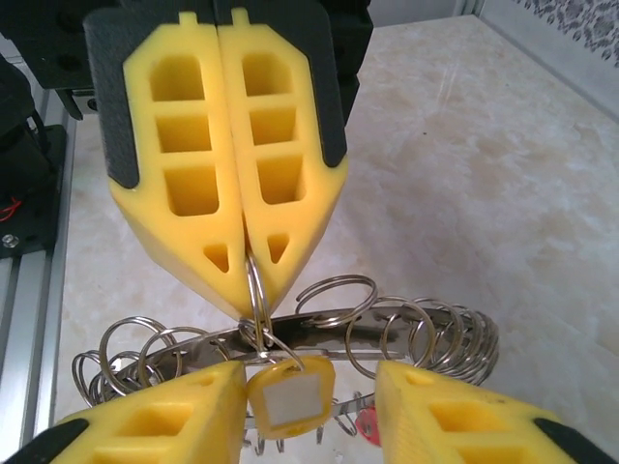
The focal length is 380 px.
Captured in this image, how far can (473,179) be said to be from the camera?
0.45 meters

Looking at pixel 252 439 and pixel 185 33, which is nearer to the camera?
pixel 185 33

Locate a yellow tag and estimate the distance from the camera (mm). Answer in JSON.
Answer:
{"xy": [290, 397], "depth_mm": 99}

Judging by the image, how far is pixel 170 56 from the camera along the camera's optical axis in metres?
0.08

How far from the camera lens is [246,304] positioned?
0.261ft

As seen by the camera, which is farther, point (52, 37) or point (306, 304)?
point (306, 304)

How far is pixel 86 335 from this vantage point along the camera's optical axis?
32.2 centimetres

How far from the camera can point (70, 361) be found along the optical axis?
309 mm

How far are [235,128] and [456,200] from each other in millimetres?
390

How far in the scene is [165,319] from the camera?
0.33 meters

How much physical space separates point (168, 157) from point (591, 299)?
0.41m

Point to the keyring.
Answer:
(417, 333)

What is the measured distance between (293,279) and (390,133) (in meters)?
0.45

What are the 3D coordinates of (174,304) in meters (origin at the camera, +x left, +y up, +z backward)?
(0.122, -0.061, -0.343)

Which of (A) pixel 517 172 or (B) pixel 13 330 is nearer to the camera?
(B) pixel 13 330

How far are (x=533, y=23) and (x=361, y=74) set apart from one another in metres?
0.33

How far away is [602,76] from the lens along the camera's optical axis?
1.839 feet

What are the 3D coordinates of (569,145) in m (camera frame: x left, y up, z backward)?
(-0.337, 0.118, -0.489)

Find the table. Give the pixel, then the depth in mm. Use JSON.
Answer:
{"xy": [464, 145], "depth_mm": 485}

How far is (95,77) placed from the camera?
76mm
